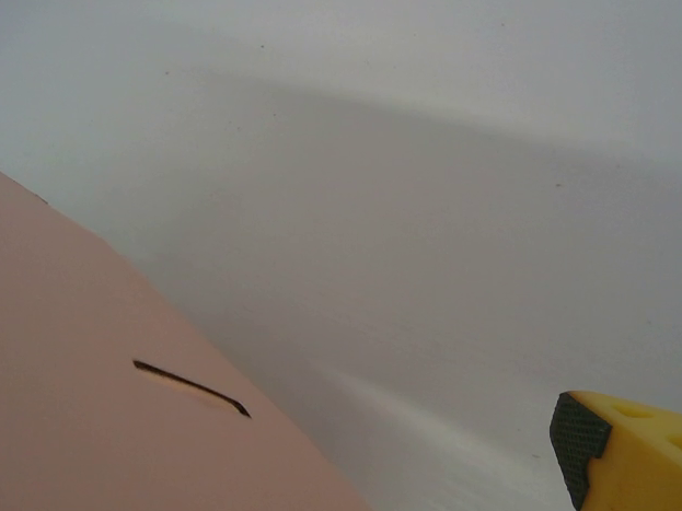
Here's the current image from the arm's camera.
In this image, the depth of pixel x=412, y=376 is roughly 195 millimetres.
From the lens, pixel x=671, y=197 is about 188 millimetres away.
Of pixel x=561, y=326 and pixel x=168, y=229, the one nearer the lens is pixel x=561, y=326.
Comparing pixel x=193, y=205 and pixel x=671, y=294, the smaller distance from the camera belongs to pixel x=671, y=294.
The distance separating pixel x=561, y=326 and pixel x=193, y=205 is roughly 218 millimetres.
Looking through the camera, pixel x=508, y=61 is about 237 millimetres away.
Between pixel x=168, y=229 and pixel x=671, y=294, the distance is 267 millimetres.
